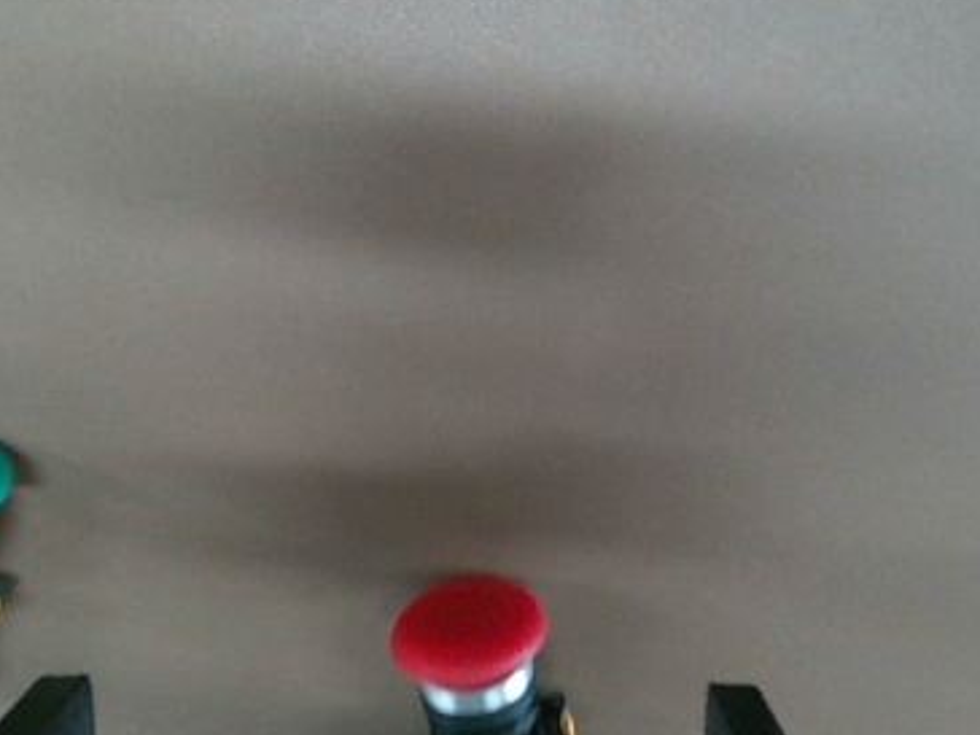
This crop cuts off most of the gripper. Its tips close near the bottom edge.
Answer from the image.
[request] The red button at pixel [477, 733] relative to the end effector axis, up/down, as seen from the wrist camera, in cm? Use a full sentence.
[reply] Looking through the wrist camera, the vertical separation between the gripper's forward line and the red button at pixel [477, 733] is 4.8 centimetres down.
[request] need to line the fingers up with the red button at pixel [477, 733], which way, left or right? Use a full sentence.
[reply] Relative to the gripper, the red button at pixel [477, 733] is on the right.
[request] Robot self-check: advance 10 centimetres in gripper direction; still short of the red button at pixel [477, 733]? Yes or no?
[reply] no
